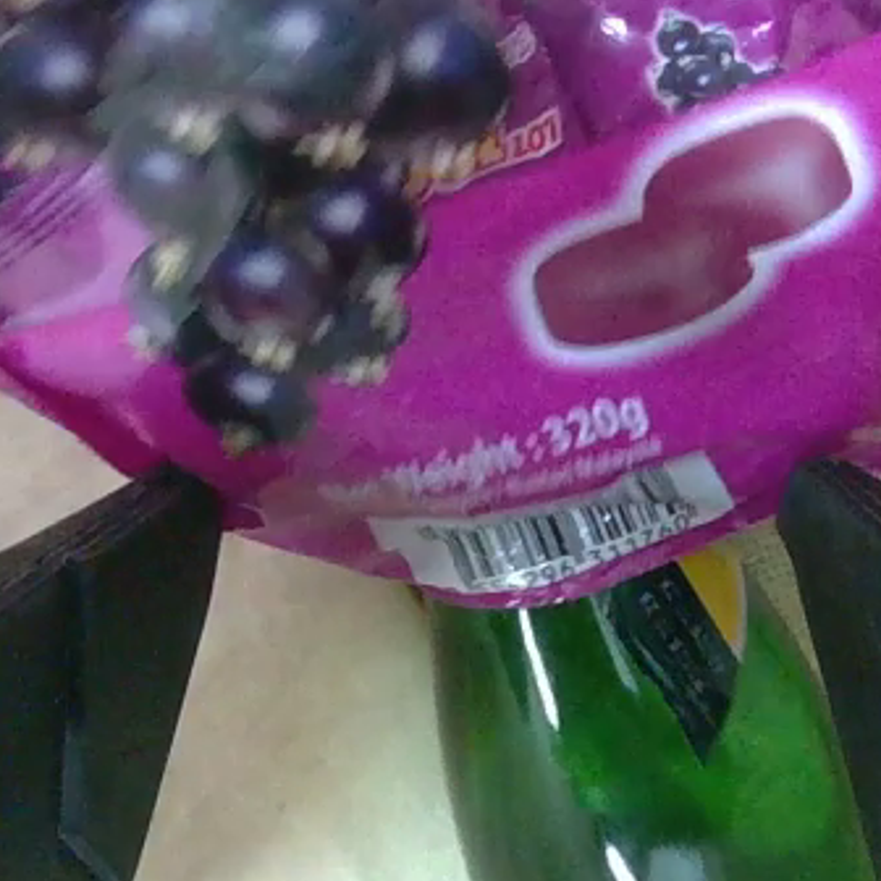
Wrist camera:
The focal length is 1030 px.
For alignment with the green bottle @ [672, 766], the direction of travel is right.
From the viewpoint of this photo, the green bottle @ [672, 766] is 0.155 meters away.
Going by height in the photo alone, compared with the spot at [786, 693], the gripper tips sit higher.
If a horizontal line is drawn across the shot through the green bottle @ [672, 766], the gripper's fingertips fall above it.
